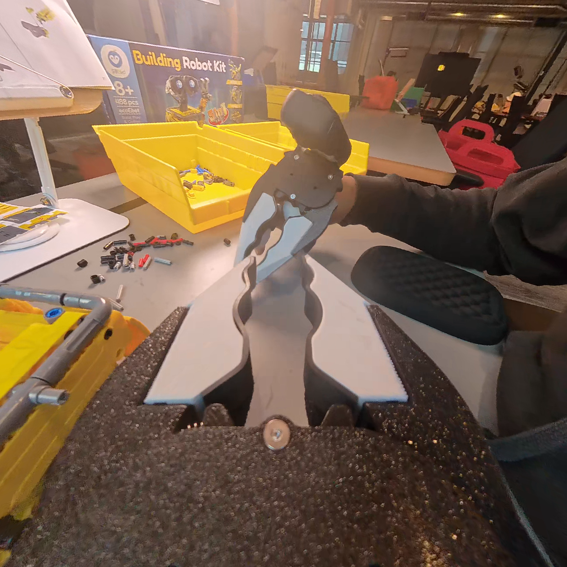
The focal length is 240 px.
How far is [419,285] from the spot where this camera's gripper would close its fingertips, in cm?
22.6

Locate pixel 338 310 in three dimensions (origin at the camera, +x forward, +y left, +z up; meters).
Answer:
(0.093, -0.022, -0.010)

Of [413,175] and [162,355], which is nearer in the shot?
[162,355]

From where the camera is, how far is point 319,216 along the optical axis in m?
0.255

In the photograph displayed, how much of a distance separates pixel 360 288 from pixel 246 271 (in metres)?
0.227

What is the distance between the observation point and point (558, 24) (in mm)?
3896

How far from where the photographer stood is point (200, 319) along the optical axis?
88 millimetres

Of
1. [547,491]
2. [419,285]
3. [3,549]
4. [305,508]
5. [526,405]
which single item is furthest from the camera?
[419,285]

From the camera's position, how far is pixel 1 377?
3.30 inches

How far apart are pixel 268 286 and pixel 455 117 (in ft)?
11.435

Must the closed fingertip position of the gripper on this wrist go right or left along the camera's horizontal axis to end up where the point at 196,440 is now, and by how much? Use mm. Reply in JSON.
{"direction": "left", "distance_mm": 18}

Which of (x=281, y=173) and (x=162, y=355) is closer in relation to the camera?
(x=162, y=355)

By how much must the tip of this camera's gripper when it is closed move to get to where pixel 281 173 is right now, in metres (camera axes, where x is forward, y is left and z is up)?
(0.107, 0.002, 0.105)

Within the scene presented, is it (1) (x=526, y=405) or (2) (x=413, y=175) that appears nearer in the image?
(1) (x=526, y=405)

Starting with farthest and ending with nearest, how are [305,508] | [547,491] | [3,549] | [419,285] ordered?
[419,285]
[547,491]
[3,549]
[305,508]

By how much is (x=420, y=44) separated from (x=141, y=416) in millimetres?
6943

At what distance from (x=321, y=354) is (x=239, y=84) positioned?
749 millimetres

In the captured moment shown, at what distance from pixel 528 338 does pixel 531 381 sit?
0.189 feet

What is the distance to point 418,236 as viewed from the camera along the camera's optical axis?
0.331 m

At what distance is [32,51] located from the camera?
267mm

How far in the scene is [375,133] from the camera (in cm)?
93.6

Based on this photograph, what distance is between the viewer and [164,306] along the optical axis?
26.5 cm

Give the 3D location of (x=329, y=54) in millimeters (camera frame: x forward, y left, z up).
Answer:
(4008, -779, 3853)

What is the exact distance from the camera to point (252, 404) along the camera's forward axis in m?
0.195

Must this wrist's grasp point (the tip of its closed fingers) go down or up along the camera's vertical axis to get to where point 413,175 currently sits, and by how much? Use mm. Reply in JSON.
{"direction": "up", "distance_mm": 261}

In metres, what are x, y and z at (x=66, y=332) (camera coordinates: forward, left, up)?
(0.101, 0.092, -0.021)

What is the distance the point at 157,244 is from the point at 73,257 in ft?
0.336
